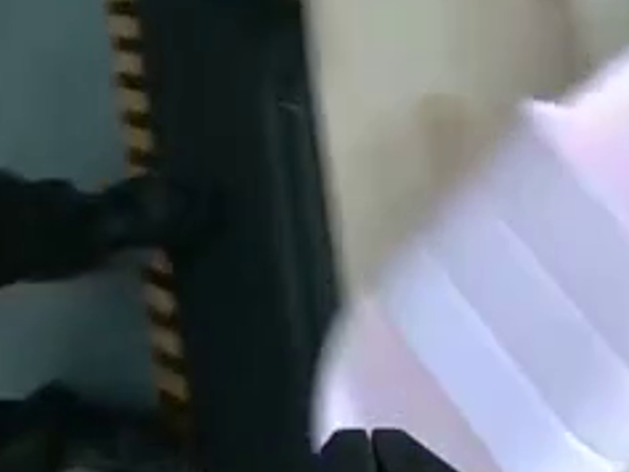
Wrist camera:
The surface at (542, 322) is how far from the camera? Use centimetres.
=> ~22.9 cm
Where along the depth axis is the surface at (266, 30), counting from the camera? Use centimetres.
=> ~32.4 cm
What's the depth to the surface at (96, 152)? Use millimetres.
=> ~1268 mm
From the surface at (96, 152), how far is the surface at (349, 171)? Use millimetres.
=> ~1010 mm
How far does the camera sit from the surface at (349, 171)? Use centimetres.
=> ~31.8 cm
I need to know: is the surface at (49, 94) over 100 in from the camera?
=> no
